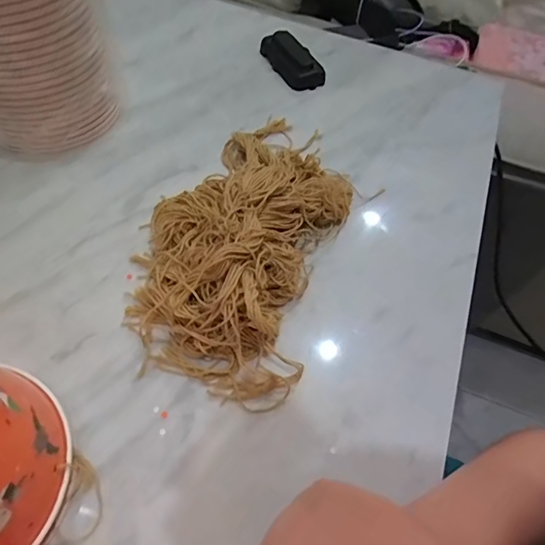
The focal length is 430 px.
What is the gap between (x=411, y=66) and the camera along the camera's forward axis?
0.589 meters

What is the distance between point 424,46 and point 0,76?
28.16 inches

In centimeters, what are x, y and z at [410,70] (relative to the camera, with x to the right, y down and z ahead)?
(18.5, -27.1, 58.4)

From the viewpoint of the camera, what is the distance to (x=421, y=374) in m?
0.377

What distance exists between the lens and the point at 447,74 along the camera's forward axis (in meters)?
0.602

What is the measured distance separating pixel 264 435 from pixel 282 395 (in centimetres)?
3.5

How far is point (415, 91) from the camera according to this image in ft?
1.871

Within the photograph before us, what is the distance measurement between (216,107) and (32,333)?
13.84 inches

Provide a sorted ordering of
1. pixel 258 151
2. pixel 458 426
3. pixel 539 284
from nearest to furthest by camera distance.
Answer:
pixel 258 151, pixel 539 284, pixel 458 426

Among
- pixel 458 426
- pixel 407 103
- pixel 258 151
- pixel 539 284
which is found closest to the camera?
pixel 258 151

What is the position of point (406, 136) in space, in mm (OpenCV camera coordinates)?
(177, -179, 571)

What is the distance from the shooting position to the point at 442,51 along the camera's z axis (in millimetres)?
804

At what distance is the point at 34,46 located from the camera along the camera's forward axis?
15.20 inches

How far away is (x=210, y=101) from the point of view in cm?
56.5

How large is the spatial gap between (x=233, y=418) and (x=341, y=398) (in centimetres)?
9.2

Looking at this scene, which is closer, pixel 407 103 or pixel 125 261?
pixel 125 261

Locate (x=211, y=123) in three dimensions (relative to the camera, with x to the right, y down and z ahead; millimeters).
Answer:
(-77, -186, 542)

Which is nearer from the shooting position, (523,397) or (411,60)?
(411,60)

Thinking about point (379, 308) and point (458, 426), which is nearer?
point (379, 308)

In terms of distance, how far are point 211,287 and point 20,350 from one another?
16.7cm

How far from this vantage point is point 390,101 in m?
0.574

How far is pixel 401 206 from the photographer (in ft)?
1.589

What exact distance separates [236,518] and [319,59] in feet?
1.811
